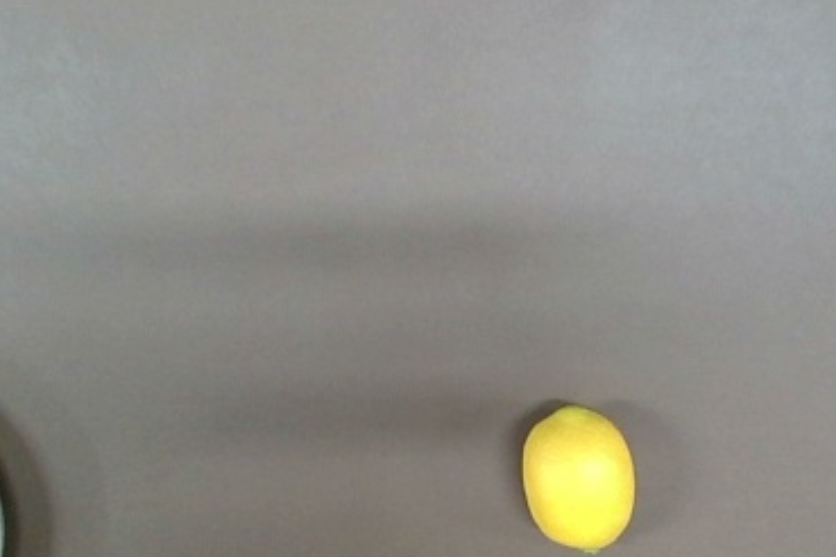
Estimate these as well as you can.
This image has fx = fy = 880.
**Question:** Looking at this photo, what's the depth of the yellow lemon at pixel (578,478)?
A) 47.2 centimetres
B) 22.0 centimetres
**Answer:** A

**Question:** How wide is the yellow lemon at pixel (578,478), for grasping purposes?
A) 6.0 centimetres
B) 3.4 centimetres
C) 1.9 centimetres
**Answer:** A

